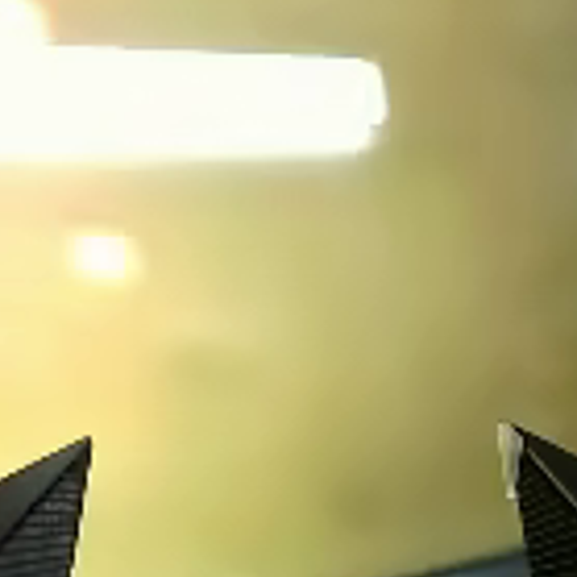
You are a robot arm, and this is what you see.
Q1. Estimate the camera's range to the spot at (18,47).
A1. About 32.5 centimeters from the camera.

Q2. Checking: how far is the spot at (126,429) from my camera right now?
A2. Close to 33.8 centimeters.

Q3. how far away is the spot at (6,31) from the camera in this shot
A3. Estimated at 32.4 centimeters.

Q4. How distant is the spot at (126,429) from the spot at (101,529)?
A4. That's roughly 3.4 centimeters.

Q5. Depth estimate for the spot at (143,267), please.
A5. Close to 34.1 centimeters.

